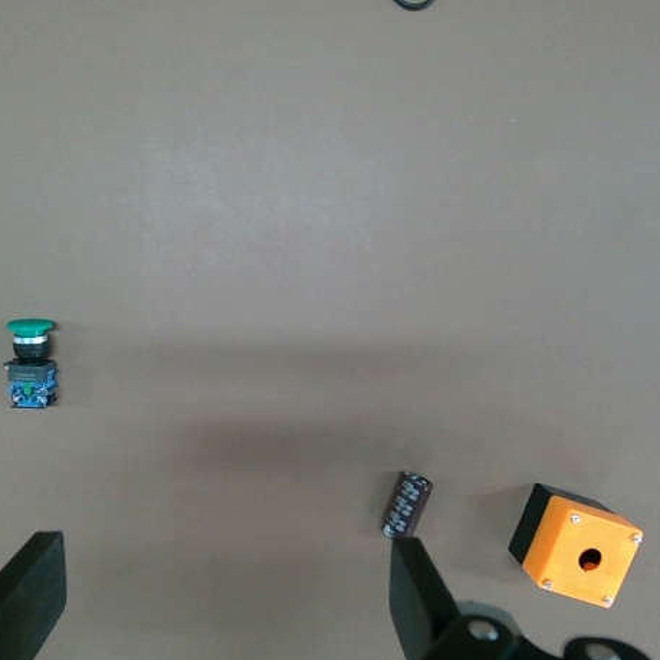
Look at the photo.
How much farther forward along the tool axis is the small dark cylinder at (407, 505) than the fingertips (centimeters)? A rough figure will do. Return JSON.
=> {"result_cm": 34}
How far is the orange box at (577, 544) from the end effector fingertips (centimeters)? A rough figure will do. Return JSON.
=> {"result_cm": 44}
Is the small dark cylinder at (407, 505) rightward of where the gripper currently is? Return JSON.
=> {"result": true}
